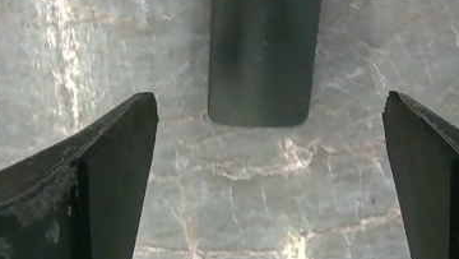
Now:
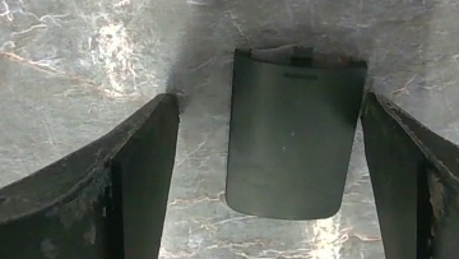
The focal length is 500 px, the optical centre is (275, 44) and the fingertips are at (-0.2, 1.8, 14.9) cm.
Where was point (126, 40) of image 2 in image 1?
out of view
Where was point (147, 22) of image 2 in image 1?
out of view
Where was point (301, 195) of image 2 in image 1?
[274, 104]
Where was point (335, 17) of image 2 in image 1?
out of view
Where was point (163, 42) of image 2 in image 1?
out of view
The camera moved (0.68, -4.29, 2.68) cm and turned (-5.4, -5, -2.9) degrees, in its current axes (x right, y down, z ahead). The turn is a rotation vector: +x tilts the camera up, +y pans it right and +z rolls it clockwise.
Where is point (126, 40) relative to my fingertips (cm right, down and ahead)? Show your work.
Match in image 1: out of view, so can't triangulate
Estimated depth: about 14.4 cm
Right of the camera = (x - centre x) * depth / focal length = (126 - 275) * 14.4 / 500 = -4.3 cm
Down from the camera = (y - centre y) * depth / focal length = (40 - 44) * 14.4 / 500 = -0.1 cm
Offset = (right, down, depth) - fingertips = (-4.3, -0.1, 14.4) - (-0.2, 1.8, 14.9) = (-4.1, -1.9, -0.5) cm
Between the fingers? maybe
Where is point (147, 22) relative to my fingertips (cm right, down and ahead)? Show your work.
Match in image 1: out of view, so can't triangulate
Estimated depth: about 14.2 cm
Right of the camera = (x - centre x) * depth / focal length = (147 - 275) * 14.2 / 500 = -3.6 cm
Down from the camera = (y - centre y) * depth / focal length = (22 - 44) * 14.2 / 500 = -0.6 cm
Offset = (right, down, depth) - fingertips = (-3.6, -0.6, 14.2) - (-0.2, 1.8, 14.9) = (-3.4, -2.4, -0.7) cm
Between the fingers? no
